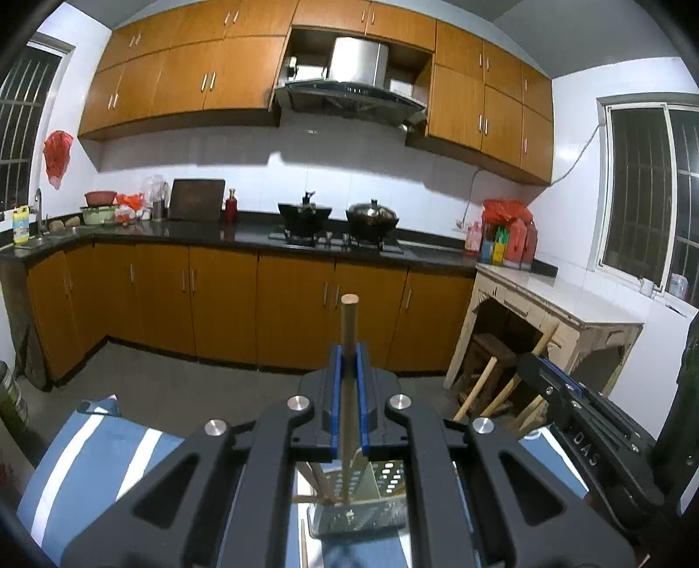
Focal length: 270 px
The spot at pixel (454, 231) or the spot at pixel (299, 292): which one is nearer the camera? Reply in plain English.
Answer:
Pretty sure it's the spot at pixel (299, 292).
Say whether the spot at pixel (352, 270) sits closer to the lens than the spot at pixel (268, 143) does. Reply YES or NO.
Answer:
YES
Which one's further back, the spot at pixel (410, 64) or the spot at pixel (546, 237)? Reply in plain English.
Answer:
I think the spot at pixel (546, 237).
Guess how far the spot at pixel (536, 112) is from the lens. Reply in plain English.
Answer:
Maybe 134 cm.
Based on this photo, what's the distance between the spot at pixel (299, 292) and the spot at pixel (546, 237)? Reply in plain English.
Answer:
It comes to 183 cm.
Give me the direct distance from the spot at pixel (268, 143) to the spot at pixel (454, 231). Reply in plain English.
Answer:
The distance is about 151 cm.
